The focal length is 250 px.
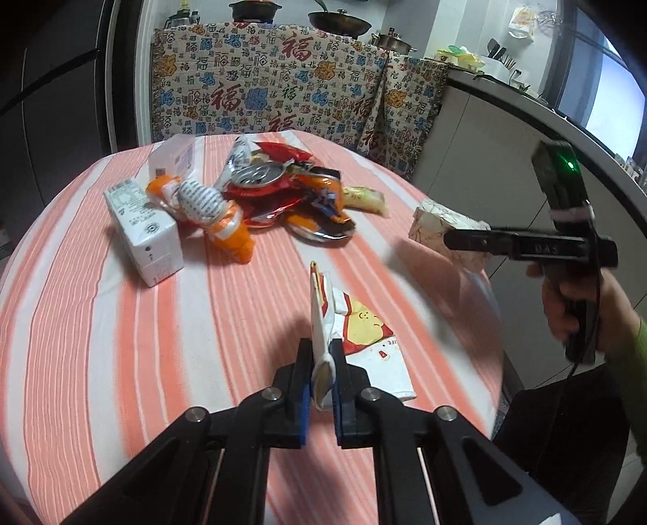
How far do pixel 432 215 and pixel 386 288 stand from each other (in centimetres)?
8.1

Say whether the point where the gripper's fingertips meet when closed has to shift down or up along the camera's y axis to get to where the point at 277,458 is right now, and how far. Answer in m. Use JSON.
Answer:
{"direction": "down", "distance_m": 0.072}

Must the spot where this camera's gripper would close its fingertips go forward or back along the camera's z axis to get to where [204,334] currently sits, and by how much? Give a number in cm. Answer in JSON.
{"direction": "forward", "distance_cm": 2.9}

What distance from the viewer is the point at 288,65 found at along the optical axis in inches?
27.21

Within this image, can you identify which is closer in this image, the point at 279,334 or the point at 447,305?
the point at 279,334

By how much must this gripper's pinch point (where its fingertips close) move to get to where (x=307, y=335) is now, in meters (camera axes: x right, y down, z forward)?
(-0.011, 0.007, 0.048)

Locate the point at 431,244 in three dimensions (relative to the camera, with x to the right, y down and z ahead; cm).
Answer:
(10.4, -3.2, 22.0)

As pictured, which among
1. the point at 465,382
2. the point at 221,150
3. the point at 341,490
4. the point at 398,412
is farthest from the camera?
the point at 221,150

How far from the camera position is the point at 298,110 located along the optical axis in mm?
863

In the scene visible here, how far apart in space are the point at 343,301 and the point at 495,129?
0.839 metres

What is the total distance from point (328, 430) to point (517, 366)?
3.060 ft

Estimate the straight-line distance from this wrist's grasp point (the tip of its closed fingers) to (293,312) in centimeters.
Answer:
6.3

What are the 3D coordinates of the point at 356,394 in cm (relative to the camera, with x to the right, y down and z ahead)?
(1.2, 3.9, 7.7)

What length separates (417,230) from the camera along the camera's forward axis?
0.222 m

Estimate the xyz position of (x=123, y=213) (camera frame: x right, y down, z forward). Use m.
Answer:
(-0.165, -0.053, 0.154)

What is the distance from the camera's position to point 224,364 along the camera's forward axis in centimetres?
14.9

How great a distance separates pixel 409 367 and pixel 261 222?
185mm

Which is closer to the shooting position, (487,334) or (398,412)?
(398,412)

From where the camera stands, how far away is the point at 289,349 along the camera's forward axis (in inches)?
6.61

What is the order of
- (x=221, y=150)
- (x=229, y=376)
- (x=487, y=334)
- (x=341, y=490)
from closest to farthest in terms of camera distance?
(x=341, y=490) < (x=229, y=376) < (x=487, y=334) < (x=221, y=150)

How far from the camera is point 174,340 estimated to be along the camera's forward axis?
0.150 metres

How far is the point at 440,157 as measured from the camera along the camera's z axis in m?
0.799

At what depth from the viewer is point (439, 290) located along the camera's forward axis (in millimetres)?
243

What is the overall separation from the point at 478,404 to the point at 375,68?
1208 mm

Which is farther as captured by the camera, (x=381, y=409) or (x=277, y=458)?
(x=277, y=458)

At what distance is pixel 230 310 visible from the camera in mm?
178

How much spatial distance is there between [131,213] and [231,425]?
7.40 inches
